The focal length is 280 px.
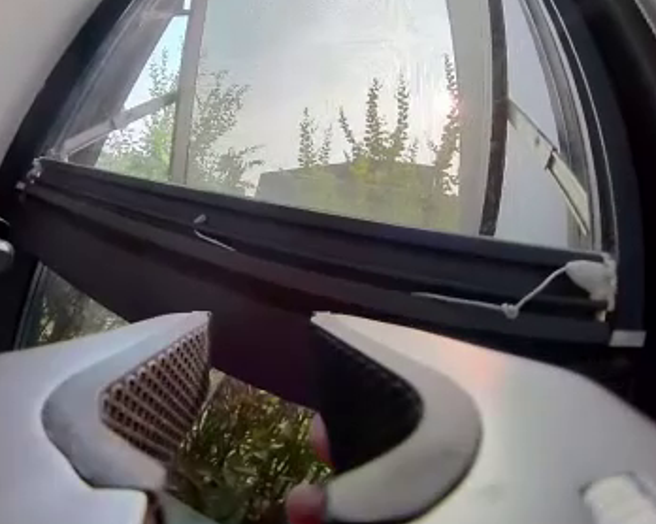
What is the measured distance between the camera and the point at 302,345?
0.204 m

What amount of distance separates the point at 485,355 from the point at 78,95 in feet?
1.824

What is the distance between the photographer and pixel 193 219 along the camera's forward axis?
0.219 meters

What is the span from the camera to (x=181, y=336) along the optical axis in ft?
0.265

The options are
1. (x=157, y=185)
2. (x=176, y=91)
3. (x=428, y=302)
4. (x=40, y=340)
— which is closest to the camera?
(x=428, y=302)

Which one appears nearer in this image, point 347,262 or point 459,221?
point 347,262

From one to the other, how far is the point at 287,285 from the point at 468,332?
11.8 cm

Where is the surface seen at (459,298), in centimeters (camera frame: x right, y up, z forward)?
(8.2, -2.5, 18.7)

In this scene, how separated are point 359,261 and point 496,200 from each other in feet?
1.237

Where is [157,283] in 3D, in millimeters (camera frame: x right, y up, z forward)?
(-143, -25, 225)

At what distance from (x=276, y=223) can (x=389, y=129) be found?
0.410 m

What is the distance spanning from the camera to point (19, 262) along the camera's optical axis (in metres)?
0.309

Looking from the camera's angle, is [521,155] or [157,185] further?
[521,155]

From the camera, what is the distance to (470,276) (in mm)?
185

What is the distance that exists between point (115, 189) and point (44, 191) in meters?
0.153

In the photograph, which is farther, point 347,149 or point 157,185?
point 347,149

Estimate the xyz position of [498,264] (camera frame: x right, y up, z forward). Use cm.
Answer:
(10.8, -0.6, 18.3)

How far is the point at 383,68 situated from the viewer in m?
0.480

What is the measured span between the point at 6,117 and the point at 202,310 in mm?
429

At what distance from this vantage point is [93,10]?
265 mm

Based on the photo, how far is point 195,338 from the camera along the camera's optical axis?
3.49 inches

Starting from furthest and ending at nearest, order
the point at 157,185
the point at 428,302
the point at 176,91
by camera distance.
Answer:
the point at 176,91 > the point at 157,185 > the point at 428,302

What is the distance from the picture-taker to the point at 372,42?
466mm
